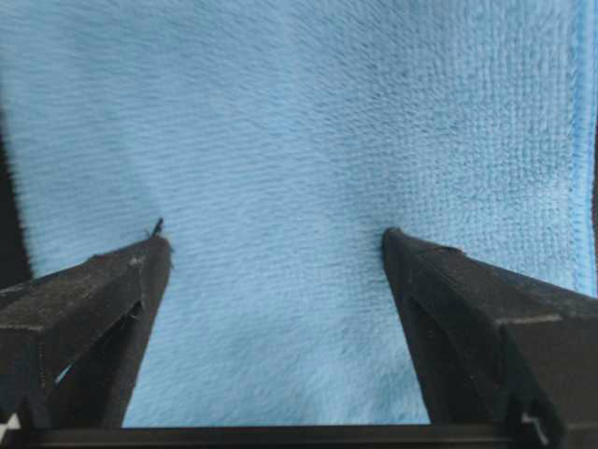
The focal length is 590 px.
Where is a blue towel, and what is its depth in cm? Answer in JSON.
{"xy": [299, 140], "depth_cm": 13.9}
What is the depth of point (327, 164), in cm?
14.1
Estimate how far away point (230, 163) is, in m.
0.141
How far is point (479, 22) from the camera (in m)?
0.129
